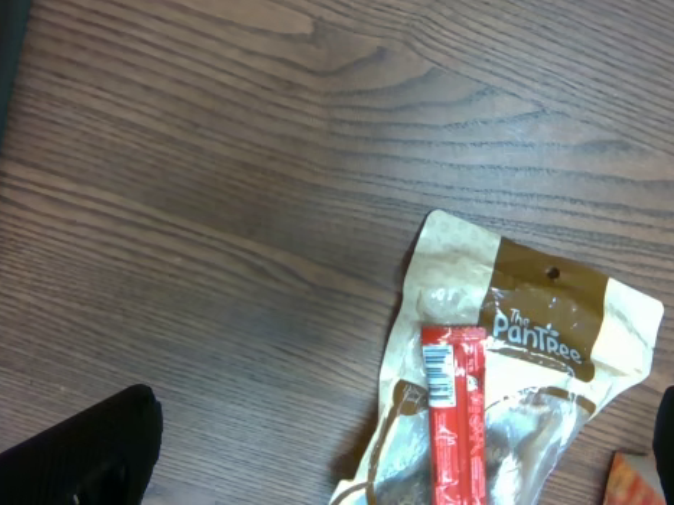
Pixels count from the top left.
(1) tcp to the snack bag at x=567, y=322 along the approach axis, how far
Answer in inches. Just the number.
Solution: 5.6
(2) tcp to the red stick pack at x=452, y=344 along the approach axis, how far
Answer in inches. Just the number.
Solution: 5.0
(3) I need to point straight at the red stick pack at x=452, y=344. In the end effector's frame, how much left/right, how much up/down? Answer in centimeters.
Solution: 2.7 to the right; 8.0 down
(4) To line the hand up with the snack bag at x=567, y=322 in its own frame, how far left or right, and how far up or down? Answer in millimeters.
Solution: 92 to the right; 78 down
